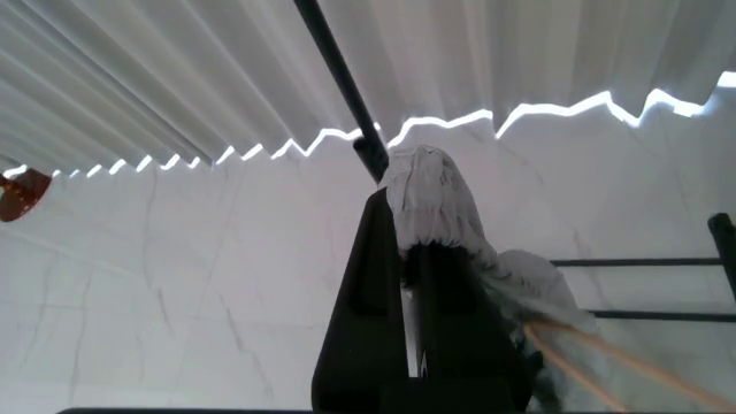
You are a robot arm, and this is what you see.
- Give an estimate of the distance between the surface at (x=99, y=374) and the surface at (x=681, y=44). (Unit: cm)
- About 216.9 cm.
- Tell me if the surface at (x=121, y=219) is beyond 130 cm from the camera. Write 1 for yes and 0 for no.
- 1
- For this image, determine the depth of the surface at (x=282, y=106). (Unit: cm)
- About 142.7 cm.
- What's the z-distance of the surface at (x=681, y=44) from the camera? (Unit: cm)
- About 100.4 cm.
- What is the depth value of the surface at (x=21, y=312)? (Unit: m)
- About 1.690 m.
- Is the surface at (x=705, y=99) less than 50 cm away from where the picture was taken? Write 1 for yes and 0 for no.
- 0
